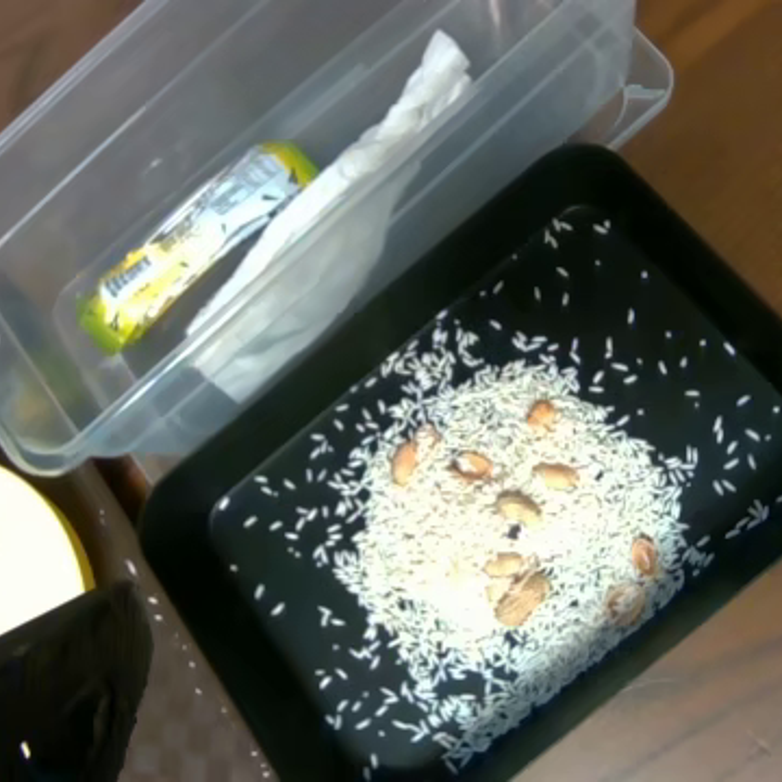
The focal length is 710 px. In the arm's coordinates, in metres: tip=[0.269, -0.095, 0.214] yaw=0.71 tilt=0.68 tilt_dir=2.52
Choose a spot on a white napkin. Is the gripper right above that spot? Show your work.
White napkin: pixel (292, 311)
Spot straight below the gripper: (584, 580)
Offset right in the picture ≈ -0.119 m
Offset up in the picture ≈ 0.112 m
Picture right, in the arm's axes = (cos(yaw), sin(yaw)) = (cos(0.71), sin(0.71)) = (0.758, 0.652)
Picture up, in the arm's axes = (-sin(yaw), cos(yaw)) = (-0.652, 0.758)
Move = offset right × picture right + offset up × picture up = -0.119 × (0.758, 0.652) + 0.112 × (-0.652, 0.758) = (-0.163, 0.007) m
New position = tip + move = (0.269, -0.095) + (-0.163, 0.007) = (0.106, -0.088) m
Distance to move = √((-0.163)² + 0.007²) = 0.163 m
Lined up (within 0.02 m)? 0.163 ≥ 0.02, so no
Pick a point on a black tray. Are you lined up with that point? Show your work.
Black tray: pixel (583, 250)
Spot straight below the gripper: (584, 580)
Offset right in the picture ≈ 0.003 m
Offset up in the picture ≈ 0.151 m
Picture right, in the arm's axes = (cos(yaw), sin(yaw)) = (cos(0.71), sin(0.71)) = (0.758, 0.652)
Picture up, in the arm's axes = (-sin(yaw), cos(yaw)) = (-0.652, 0.758)
Move = offset right × picture right + offset up × picture up = 0.003 × (0.758, 0.652) + 0.151 × (-0.652, 0.758) = (-0.096, 0.116) m
New position = tip + move = (0.269, -0.095) + (-0.096, 0.116) = (0.173, 0.021) m
Distance to move = √((-0.096)² + 0.116²) = 0.151 m
Lined up (within 0.02 m)? 0.151 ≥ 0.02, so no
